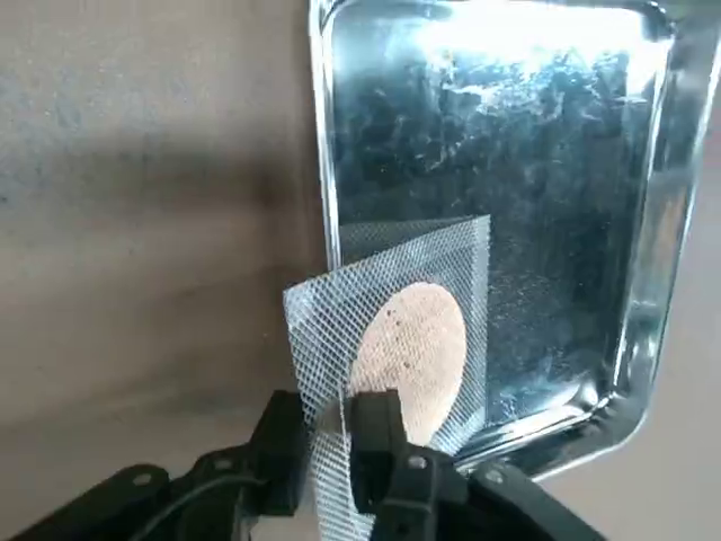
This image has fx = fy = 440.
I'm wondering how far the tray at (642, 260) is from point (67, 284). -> About 29.0 cm.
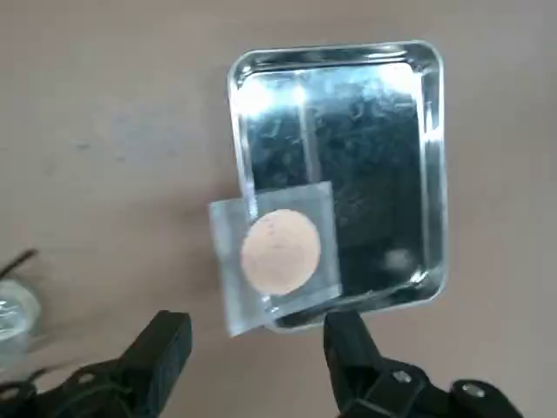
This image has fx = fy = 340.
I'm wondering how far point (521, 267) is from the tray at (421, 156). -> About 19.8 cm.
